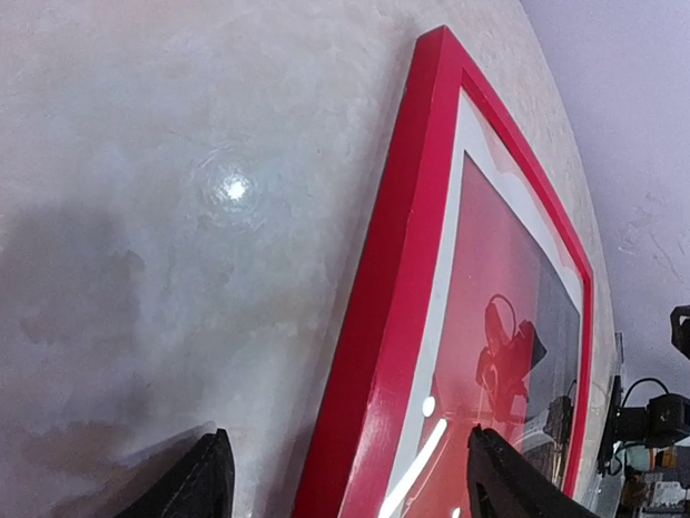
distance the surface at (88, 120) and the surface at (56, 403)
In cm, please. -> Around 7.1 centimetres
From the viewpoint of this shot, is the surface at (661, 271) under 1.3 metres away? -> Yep
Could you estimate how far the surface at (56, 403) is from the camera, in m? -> Around 0.071 metres
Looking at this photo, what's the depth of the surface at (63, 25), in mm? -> Around 77 millimetres
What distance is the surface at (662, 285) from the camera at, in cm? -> Around 58.4 centimetres
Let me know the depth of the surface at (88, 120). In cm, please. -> Around 8.3 centimetres
